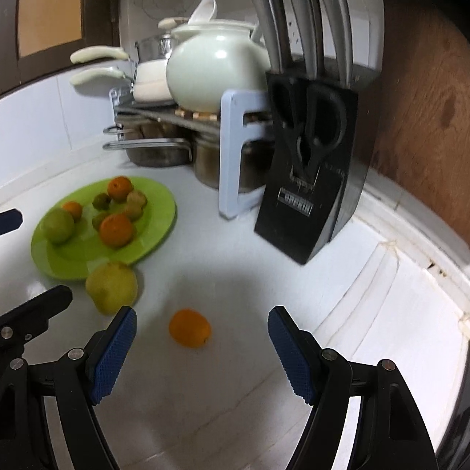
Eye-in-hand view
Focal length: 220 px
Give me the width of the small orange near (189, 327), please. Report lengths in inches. 1.4 inches
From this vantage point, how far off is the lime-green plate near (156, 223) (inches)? 11.1 inches
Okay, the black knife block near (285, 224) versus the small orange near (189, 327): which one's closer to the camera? the small orange
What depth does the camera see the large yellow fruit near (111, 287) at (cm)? 18.1 centimeters
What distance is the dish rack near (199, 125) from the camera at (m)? 0.242 meters
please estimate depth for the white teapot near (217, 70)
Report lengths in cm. 19.2 centimeters
